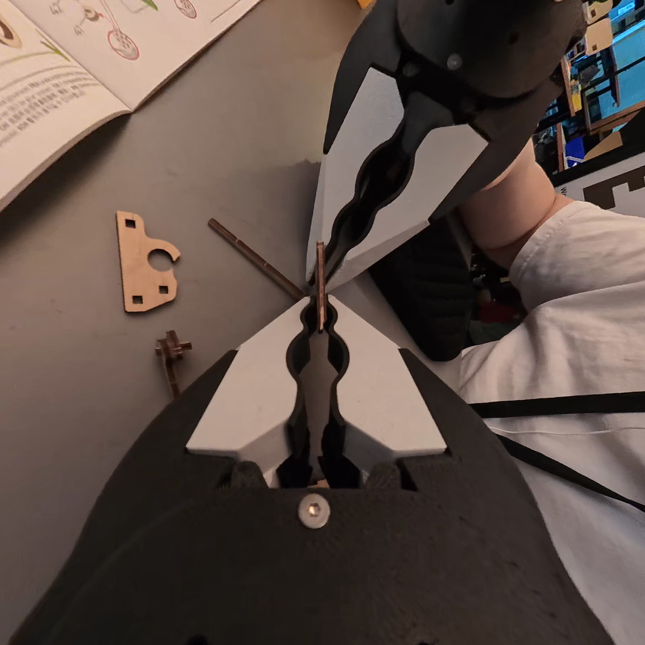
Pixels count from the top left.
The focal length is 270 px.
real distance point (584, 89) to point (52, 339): 6148 mm
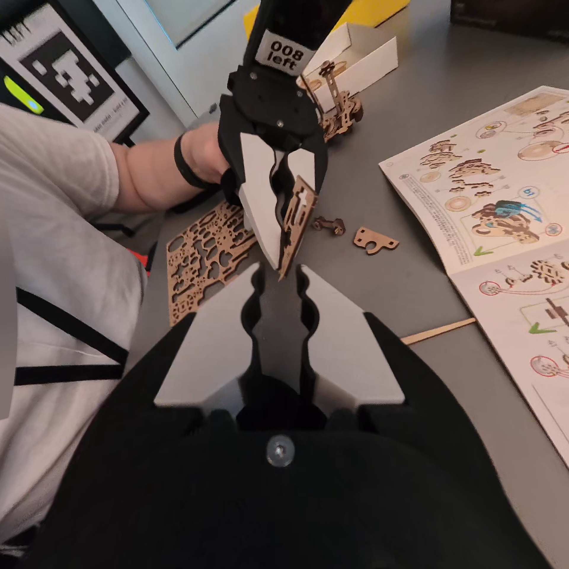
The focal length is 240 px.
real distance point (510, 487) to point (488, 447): 15 mm
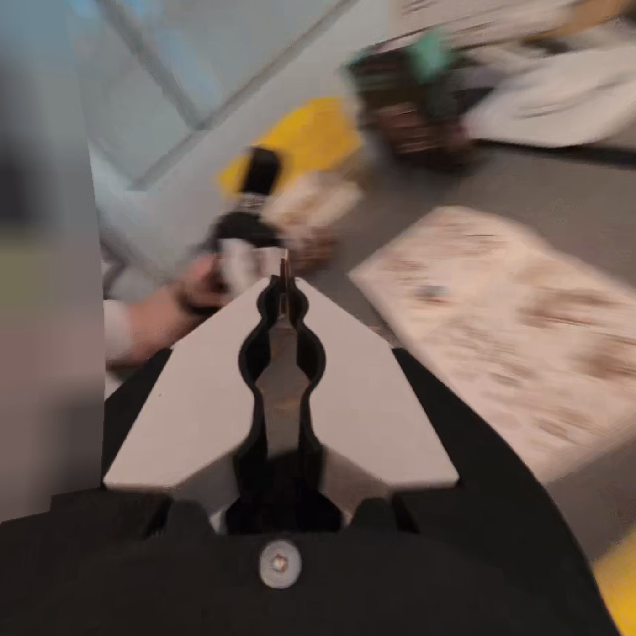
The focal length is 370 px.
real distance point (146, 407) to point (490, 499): 67 mm
